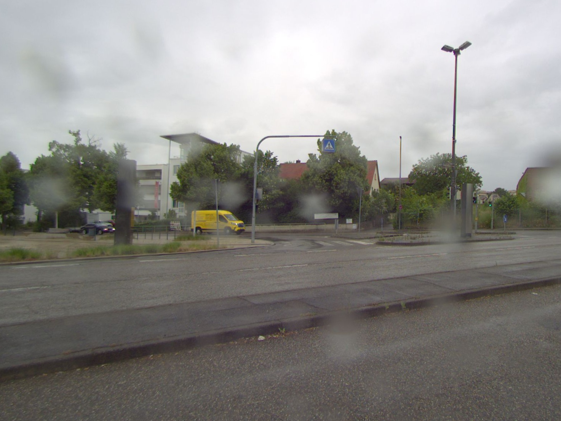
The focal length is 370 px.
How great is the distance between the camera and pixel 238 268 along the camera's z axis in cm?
928

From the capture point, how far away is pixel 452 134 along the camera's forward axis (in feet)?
65.2

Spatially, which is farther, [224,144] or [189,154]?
[224,144]

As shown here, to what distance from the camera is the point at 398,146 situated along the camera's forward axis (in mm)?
42025

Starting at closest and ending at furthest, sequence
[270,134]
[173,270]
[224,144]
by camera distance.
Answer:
[173,270], [270,134], [224,144]

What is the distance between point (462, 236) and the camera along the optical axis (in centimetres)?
1897

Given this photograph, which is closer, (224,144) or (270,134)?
(270,134)

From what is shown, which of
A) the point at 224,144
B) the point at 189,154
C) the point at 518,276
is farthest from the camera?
the point at 224,144

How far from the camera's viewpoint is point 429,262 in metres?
10.2

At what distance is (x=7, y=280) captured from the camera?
773 cm

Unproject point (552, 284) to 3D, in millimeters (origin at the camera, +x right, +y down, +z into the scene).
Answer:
(5380, 1405, 7146)

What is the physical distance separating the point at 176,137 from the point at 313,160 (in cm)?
3834

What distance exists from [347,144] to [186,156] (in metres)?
21.9

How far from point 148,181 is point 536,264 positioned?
7966 cm

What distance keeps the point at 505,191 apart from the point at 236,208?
3203 cm

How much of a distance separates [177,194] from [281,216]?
2122cm

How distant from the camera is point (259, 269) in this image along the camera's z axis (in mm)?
9166

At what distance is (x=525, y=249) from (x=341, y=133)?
31626 millimetres

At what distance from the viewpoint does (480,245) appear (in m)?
14.9

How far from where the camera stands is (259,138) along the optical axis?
76.8 feet

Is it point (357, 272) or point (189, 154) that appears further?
point (189, 154)

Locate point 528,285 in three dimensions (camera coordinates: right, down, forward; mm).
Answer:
(4732, 1385, 6925)

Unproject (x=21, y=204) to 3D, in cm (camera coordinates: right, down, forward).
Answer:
(-4795, -116, 7253)
